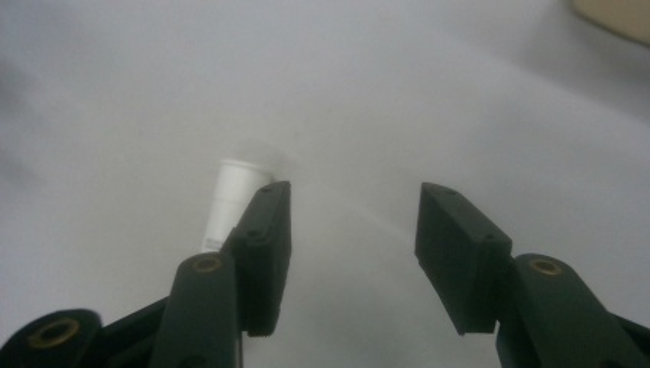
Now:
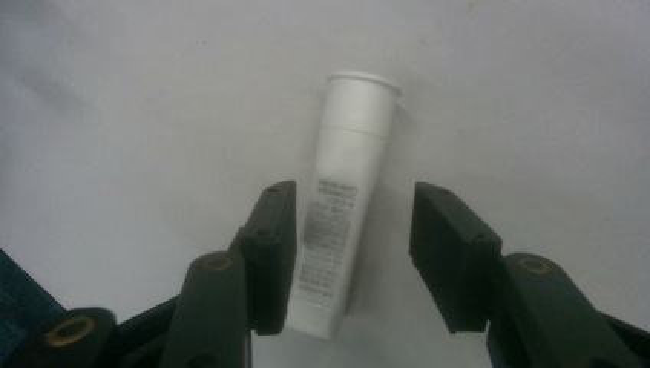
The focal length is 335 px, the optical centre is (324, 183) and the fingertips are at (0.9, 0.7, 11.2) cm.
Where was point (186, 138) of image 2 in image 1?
[120, 207]
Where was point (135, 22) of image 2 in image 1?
[89, 116]
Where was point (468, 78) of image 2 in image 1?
[327, 161]
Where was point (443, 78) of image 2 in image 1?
[310, 161]
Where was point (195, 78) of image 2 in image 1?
[130, 160]
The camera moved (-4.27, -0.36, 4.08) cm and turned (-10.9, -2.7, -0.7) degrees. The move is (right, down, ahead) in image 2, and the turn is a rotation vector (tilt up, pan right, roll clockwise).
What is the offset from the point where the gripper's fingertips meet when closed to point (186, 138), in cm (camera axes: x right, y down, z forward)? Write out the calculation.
Match in image 1: (120, 207)
Lens distortion: small
Without the rotation = (120, 207) rotated by (10.9, 2.7, 0.7) degrees = (140, 141)
Disparity in x = 140 - 186 = -46 px
Pixels from centre = 140 - 324 = -184 px
Depth = (focal length * move right - pixels from centre * move ahead) / disparity = (335 * (-4.27) - (-184) * 4.08) / (-46) = (-1430.45 - (-750.72)) / (-46) = -679.73 / (-46) = 14.8 cm
Right of the camera = (x - centre x) * depth / focal length = (186 - 324) * 14.8 / 335 = -6.1 cm
Down from the camera = (y - centre y) * depth / focal length = (138 - 183) * 14.8 / 335 = -2.0 cm
Offset = (right, down, depth) - fingertips = (-6.1, -2.0, 14.8) - (0.9, 0.7, 11.2) = (-7.0, -2.7, 3.6) cm
If I closed now, would that point be between the fingertips? no
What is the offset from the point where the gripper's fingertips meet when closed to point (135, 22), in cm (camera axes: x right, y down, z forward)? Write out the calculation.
Match in image 1: (89, 116)
Lens distortion: small
Without the rotation = (89, 116) rotated by (10.9, 2.7, 0.7) degrees = (100, 47)
Disparity in x = 100 - 135 = -35 px
Pixels from centre = 100 - 324 = -224 px
Depth = (focal length * move right - pixels from centre * move ahead) / disparity = (335 * (-4.27) - (-224) * 4.08) / (-35) = (-1430.45 - (-913.92)) / (-35) = -516.53 / (-35) = 14.8 cm
Right of the camera ≈ -8.5 cm
Down from the camera ≈ -7.2 cm
Offset = (right, down, depth) - fingertips = (-8.5, -7.2, 14.8) - (0.9, 0.7, 11.2) = (-9.4, -7.9, 3.6) cm
If I closed now, would that point be between the fingertips? no
